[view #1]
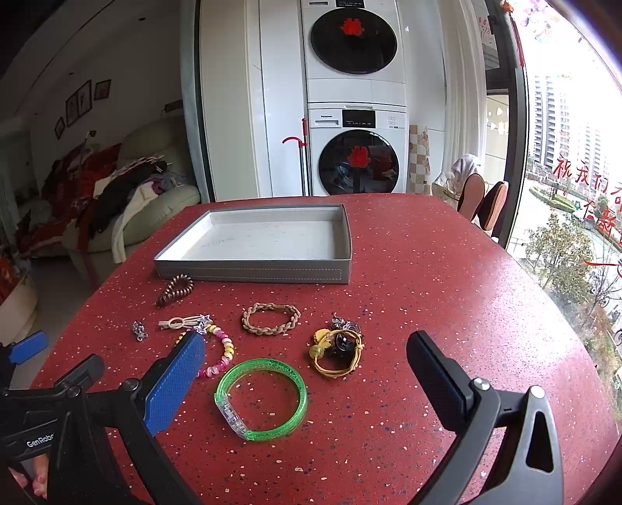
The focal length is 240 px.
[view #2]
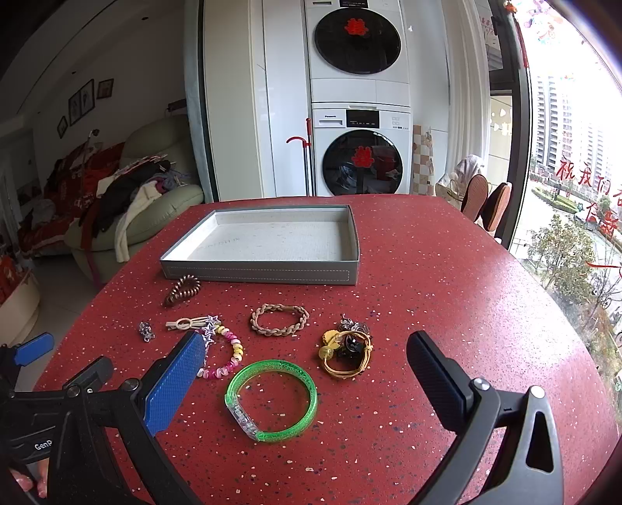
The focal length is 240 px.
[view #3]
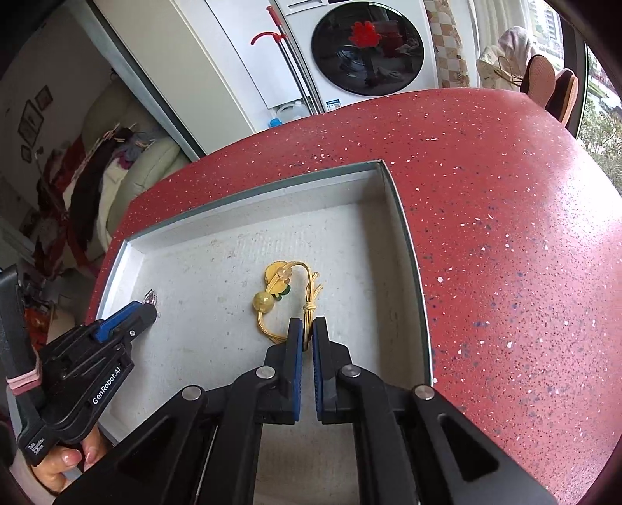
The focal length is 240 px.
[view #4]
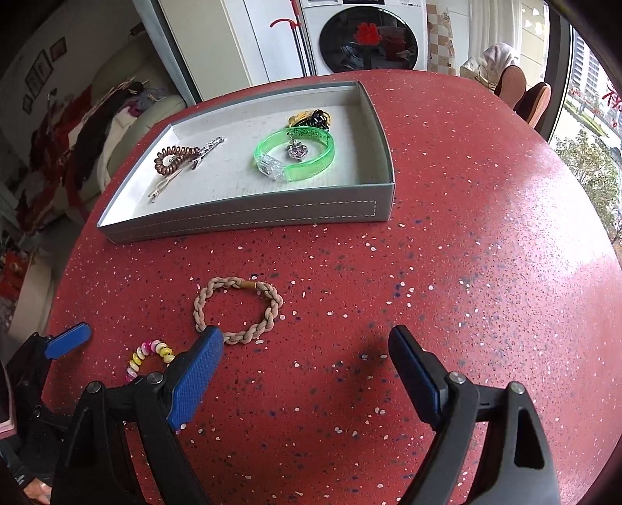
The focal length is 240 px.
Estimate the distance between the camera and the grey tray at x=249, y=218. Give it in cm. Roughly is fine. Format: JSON {"estimate_cm": 17}
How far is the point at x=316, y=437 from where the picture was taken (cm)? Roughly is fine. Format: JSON {"estimate_cm": 10}
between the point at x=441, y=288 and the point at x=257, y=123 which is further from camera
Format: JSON {"estimate": "point at x=257, y=123"}
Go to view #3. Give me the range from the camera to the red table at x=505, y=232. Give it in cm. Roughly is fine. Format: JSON {"estimate_cm": 12}
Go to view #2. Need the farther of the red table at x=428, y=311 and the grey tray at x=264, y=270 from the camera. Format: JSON {"estimate": "grey tray"}
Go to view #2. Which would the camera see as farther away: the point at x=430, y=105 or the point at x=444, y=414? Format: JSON {"estimate": "point at x=430, y=105"}
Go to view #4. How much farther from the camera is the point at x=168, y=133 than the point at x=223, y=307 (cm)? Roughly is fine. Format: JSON {"estimate_cm": 13}
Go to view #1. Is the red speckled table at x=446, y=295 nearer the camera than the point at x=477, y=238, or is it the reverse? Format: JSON {"estimate": "red speckled table at x=446, y=295"}
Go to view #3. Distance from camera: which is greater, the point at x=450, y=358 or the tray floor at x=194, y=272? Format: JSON {"estimate": "tray floor at x=194, y=272"}
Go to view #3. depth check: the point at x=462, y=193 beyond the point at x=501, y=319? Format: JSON {"estimate": true}
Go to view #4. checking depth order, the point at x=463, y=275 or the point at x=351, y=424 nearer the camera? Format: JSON {"estimate": "point at x=351, y=424"}
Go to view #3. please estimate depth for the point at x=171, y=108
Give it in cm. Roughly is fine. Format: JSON {"estimate_cm": 70}
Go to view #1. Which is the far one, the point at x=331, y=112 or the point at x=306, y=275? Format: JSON {"estimate": "point at x=331, y=112"}
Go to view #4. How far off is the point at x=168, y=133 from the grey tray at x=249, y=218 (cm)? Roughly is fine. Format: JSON {"estimate_cm": 27}
